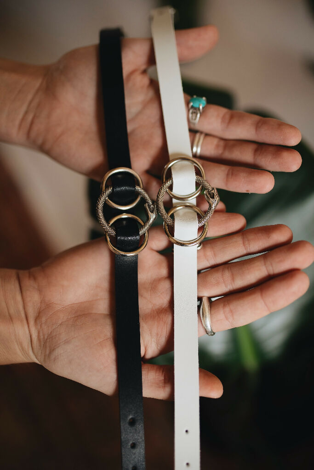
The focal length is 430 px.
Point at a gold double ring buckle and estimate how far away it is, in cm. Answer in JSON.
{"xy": [204, 216], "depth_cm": 26.2}
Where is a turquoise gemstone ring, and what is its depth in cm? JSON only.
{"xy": [196, 109], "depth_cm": 30.3}
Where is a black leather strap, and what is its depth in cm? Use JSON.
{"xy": [115, 114], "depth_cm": 29.0}
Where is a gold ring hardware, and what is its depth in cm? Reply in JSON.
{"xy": [188, 241], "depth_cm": 26.5}
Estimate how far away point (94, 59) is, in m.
0.308
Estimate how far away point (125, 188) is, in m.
0.269
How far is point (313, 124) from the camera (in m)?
0.322
